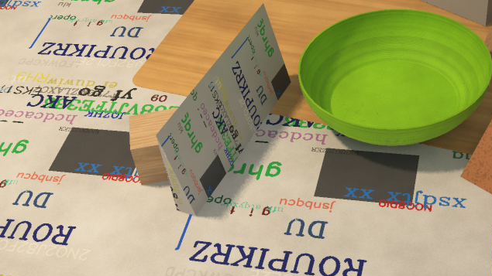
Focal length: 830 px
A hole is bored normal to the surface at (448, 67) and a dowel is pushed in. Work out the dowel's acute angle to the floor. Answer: ~48 deg
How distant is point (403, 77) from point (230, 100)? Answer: ~13.2 cm
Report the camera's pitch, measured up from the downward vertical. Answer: ~47 deg
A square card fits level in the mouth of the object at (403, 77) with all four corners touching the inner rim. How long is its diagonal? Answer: ~12.6 cm
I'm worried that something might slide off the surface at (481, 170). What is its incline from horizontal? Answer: ~45 deg
